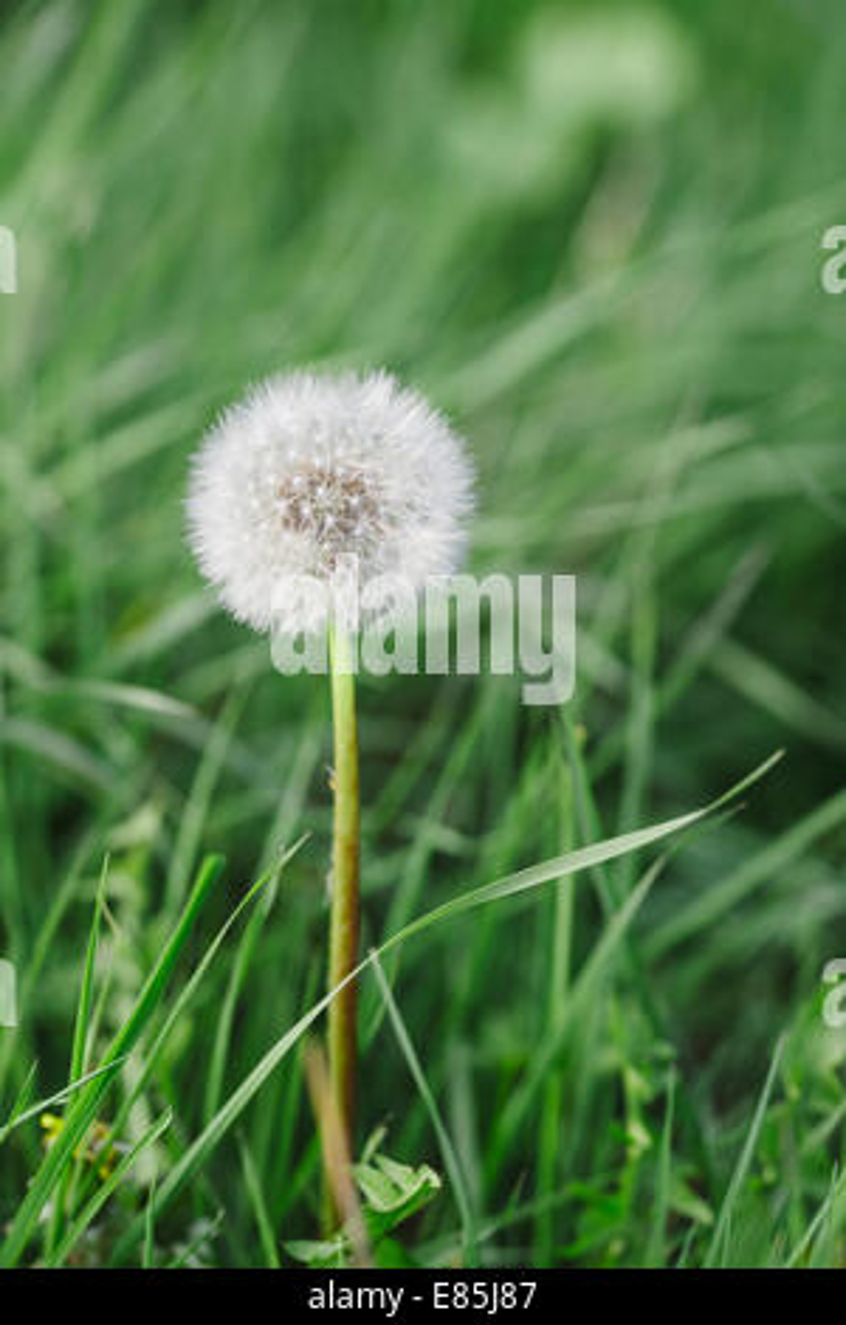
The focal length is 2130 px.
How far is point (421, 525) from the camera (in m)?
0.35
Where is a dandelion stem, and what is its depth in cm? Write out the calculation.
Pixel: (345, 883)
Edge pixels: (339, 630), (345, 1148)
Size in pixels = √((345 - 339)² + (1148 - 630)²) = 518 px
Physical size ≈ 8.6 cm
Depth = focal length · physical size / size in pixels = 2130 · 8.6 / 518 = 35.4 cm
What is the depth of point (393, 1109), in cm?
44.4
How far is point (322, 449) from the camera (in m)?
0.35
